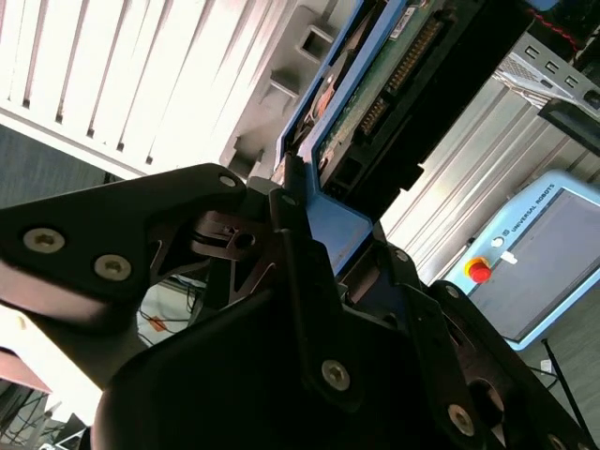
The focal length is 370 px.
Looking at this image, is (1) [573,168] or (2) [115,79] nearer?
(2) [115,79]

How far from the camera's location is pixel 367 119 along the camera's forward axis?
0.124m

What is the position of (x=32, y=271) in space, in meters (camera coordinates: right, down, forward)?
(-0.045, 0.008, 0.062)

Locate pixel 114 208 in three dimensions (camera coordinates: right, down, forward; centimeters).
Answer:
(-4.1, -0.3, 8.2)

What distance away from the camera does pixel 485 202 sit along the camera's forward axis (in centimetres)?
54.1

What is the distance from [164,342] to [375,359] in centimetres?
4.5

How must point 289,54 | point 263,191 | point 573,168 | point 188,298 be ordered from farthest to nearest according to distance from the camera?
1. point 188,298
2. point 573,168
3. point 289,54
4. point 263,191

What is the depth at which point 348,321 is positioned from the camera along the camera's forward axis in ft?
0.287

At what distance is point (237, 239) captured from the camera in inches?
4.30

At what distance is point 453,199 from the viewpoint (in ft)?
1.764

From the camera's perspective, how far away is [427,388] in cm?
7.4

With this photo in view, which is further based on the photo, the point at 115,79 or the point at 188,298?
the point at 188,298

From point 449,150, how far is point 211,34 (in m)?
0.335

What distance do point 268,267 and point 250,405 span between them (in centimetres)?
4.0

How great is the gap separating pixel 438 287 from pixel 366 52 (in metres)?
0.094

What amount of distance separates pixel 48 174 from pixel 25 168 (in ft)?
0.269

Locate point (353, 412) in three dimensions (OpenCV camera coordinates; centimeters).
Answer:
(1.0, 3.5, 6.7)

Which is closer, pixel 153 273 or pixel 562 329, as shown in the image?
pixel 153 273

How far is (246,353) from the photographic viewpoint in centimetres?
6.9

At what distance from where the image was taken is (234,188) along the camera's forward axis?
107 mm

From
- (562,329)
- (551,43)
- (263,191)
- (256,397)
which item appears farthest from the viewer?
(562,329)

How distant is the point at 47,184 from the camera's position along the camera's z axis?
1.417 meters

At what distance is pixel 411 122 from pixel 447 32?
0.027m
